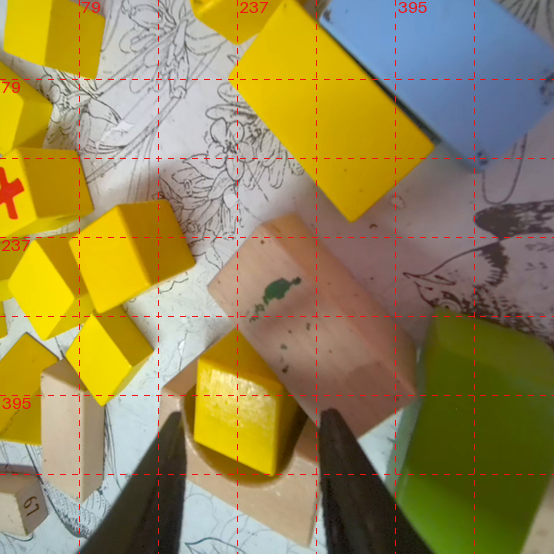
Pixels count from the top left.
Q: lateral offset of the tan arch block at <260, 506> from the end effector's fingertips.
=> 2 millimeters right
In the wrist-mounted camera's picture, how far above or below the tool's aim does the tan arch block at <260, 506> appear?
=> 39 millimeters down
